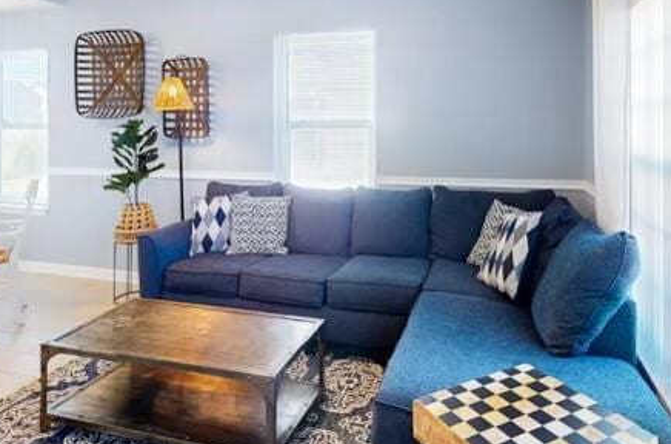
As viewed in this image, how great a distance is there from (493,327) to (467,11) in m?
2.30

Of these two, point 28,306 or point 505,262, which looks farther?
point 28,306

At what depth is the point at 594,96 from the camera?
248 cm

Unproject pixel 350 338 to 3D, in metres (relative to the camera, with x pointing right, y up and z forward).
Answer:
(0.08, -0.64, 2.91)

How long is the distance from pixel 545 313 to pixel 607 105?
1.01 metres

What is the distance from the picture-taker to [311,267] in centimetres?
313

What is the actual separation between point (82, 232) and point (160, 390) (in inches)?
117

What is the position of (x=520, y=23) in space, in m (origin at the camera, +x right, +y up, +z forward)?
(1.23, 1.31, 3.34)

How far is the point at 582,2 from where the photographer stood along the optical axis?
321 cm

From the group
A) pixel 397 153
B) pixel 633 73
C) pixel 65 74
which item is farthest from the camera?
pixel 65 74

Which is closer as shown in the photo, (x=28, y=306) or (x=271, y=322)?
(x=271, y=322)

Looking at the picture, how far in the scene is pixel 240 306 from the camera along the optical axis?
311 centimetres

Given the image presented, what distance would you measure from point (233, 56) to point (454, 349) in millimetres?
3054

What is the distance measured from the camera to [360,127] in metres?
3.81

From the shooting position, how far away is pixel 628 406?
1.31m

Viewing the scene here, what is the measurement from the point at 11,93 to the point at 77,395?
3.88m

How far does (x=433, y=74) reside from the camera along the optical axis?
356 cm

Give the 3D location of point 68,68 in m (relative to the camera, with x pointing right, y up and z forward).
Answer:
(-2.39, 1.37, 4.51)

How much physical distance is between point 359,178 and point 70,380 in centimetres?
225

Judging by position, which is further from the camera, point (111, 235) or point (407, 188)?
point (111, 235)

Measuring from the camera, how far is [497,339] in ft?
6.46

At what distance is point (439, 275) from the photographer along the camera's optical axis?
9.52ft

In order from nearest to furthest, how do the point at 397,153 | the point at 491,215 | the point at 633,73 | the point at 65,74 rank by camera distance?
the point at 633,73 → the point at 491,215 → the point at 397,153 → the point at 65,74
